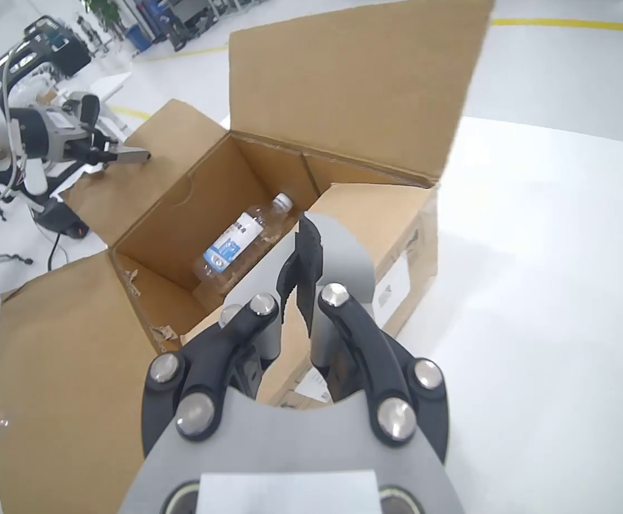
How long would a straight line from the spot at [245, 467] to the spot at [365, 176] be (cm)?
23

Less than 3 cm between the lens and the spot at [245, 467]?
no

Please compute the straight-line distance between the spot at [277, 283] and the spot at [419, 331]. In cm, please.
25

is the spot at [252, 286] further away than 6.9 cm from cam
yes

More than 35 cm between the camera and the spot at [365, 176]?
no

